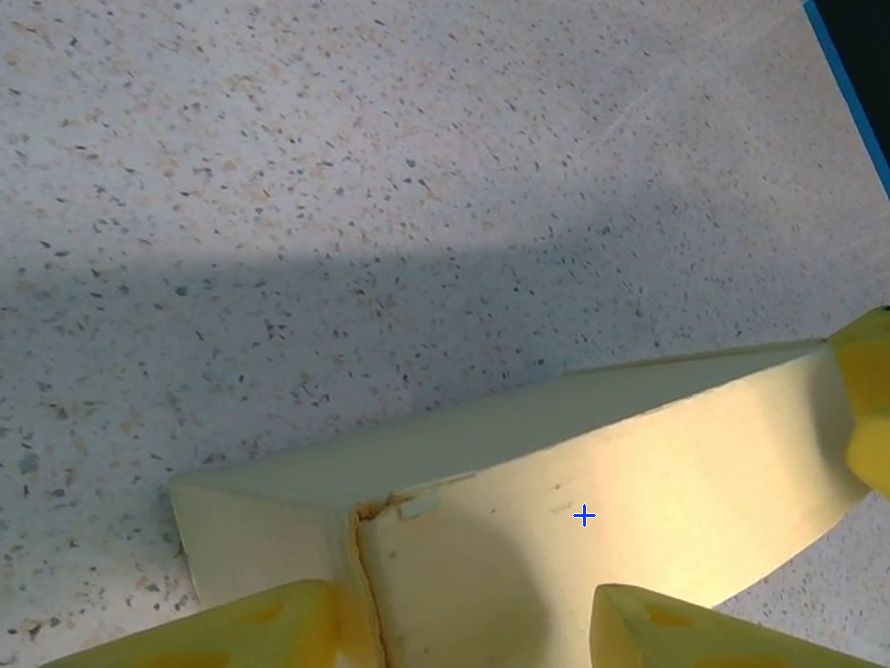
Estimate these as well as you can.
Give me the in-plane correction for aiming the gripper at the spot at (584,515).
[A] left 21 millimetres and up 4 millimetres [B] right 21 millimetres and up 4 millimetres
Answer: [B] right 21 millimetres and up 4 millimetres
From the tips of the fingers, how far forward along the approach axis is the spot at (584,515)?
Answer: 18 millimetres
